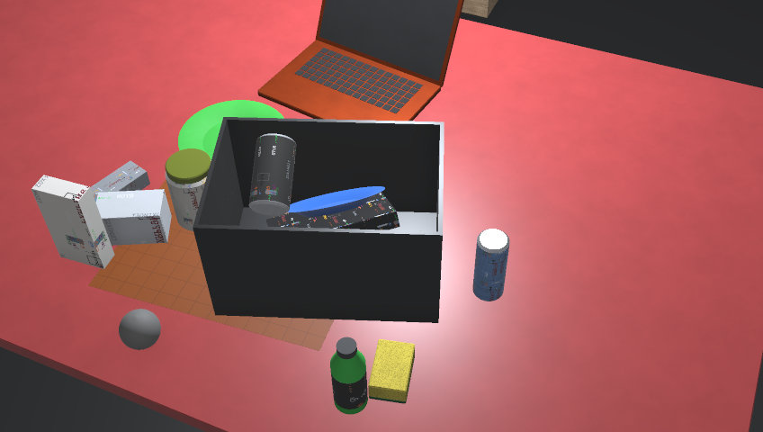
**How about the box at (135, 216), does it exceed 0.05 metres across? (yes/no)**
yes

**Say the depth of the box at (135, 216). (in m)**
1.57 metres

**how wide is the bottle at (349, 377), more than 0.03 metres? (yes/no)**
yes

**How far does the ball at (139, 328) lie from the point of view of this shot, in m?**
1.41 metres

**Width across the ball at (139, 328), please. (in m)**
0.06 metres

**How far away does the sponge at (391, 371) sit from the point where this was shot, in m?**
1.38 metres

